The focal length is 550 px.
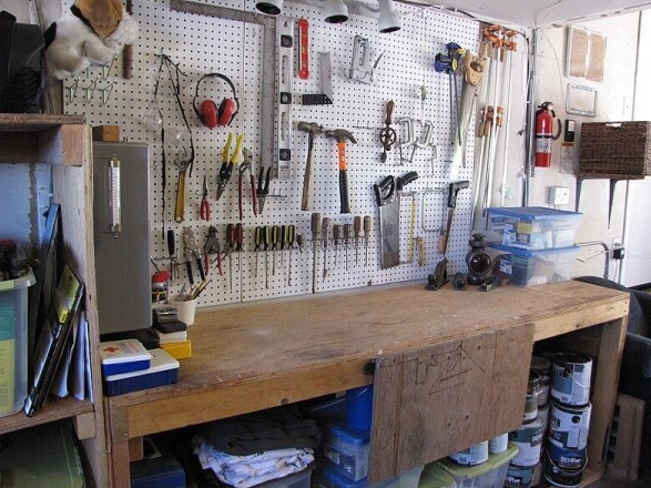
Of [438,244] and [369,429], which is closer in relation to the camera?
[369,429]

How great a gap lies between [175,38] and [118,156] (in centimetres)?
59

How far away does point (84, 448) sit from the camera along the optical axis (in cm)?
131

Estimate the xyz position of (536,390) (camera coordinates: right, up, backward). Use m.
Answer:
(0.82, -0.58, -2.13)

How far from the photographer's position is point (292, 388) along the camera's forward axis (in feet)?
4.39

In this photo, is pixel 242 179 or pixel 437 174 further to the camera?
pixel 437 174

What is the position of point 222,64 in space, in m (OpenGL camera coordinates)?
(-0.32, 0.56, -1.71)

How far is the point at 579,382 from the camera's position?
2.15m

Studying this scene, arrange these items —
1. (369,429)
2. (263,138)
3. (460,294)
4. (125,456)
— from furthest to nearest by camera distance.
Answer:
(460,294), (263,138), (369,429), (125,456)

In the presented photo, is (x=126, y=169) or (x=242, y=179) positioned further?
(x=242, y=179)

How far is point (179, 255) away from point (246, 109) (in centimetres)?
52

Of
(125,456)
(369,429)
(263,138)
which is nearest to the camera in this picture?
(125,456)

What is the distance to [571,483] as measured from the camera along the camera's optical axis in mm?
2194

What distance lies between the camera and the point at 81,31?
123cm

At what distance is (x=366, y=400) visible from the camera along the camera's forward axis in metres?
1.53

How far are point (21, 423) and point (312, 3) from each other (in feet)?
4.92

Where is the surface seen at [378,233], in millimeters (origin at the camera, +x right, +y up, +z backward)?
(210, 42, -2152)

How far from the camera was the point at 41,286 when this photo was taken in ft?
4.13

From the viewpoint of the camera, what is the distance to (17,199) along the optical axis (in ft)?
4.79

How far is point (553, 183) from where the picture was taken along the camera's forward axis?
110 inches

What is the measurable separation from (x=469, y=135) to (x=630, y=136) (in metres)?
0.85

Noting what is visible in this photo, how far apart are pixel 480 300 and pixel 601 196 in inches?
57.1

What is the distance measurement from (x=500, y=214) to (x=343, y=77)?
920mm
